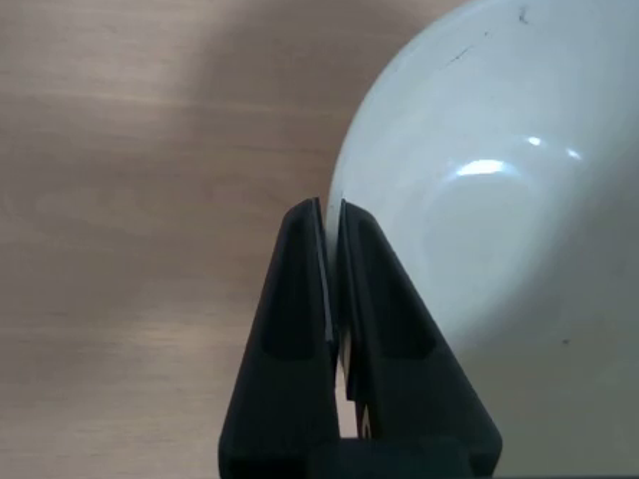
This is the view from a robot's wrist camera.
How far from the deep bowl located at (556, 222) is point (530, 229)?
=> 1.0 centimetres
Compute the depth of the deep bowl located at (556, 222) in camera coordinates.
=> 17.3 centimetres
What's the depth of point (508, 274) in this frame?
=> 17.5 centimetres
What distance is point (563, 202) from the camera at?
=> 17.2 centimetres
